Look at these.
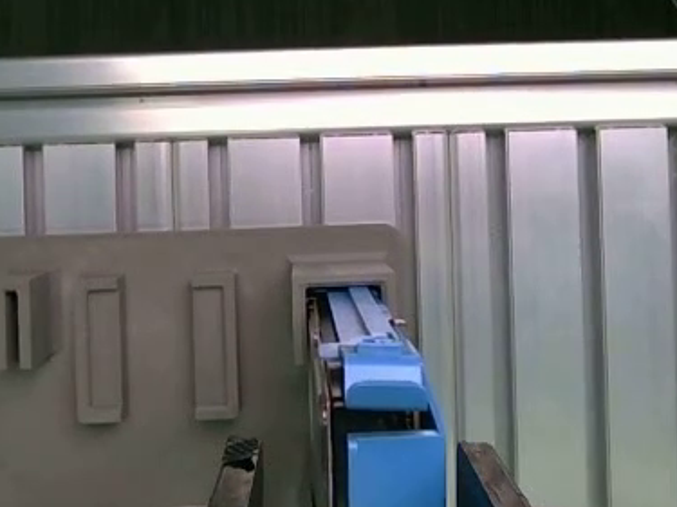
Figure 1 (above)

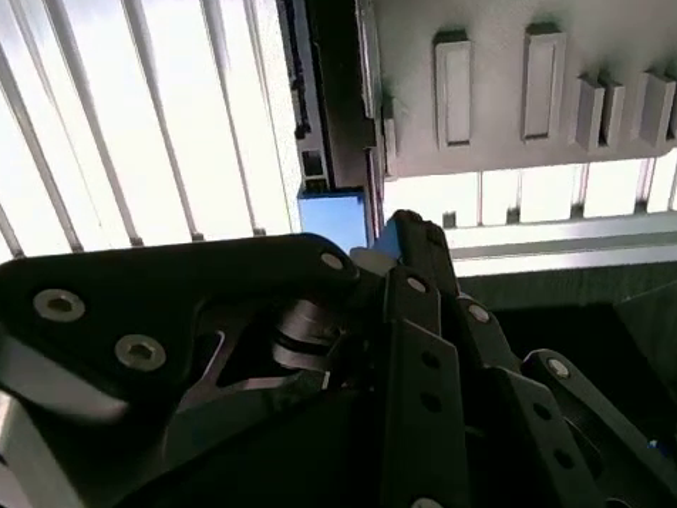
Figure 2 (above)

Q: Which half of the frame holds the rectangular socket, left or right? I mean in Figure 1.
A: Left.
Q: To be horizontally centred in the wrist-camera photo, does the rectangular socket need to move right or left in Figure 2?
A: Left.
